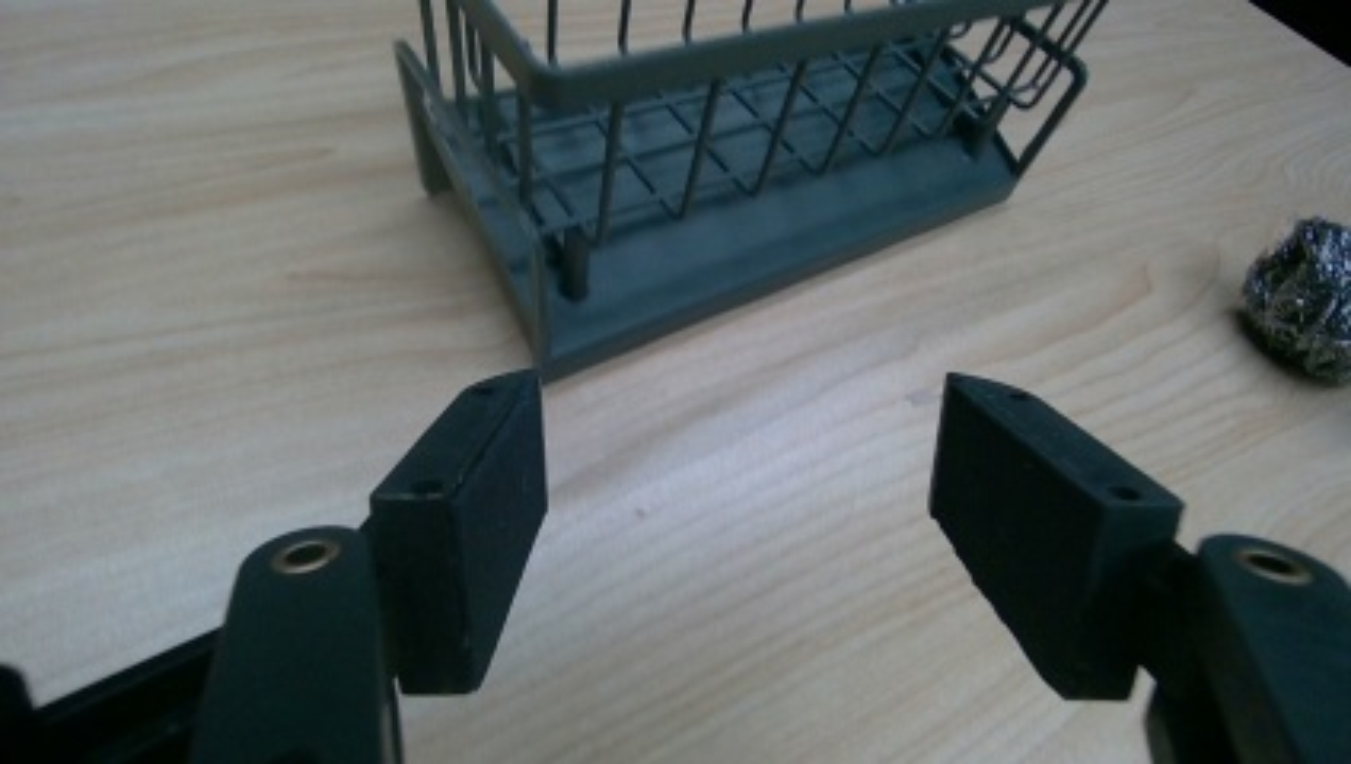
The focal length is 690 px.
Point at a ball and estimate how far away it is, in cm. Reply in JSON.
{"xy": [1301, 294], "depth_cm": 26.1}
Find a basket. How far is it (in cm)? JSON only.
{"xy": [734, 163], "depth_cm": 24.0}
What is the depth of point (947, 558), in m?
0.205
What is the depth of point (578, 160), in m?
0.225
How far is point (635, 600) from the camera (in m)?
0.183
